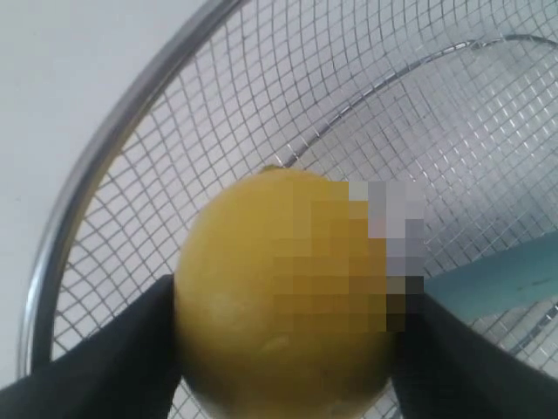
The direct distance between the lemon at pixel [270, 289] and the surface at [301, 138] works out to 0.10 metres.
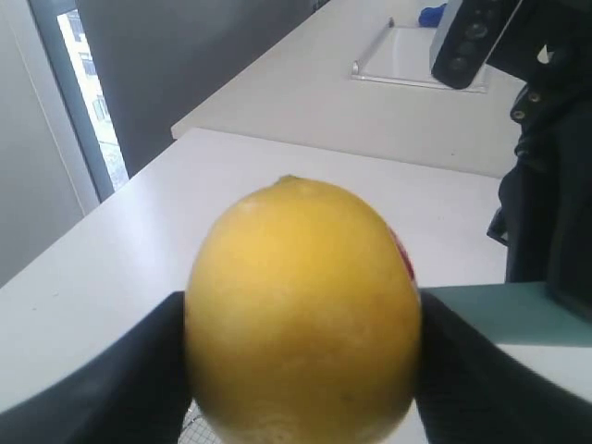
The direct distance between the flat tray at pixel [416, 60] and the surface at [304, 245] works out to 1.12 metres.
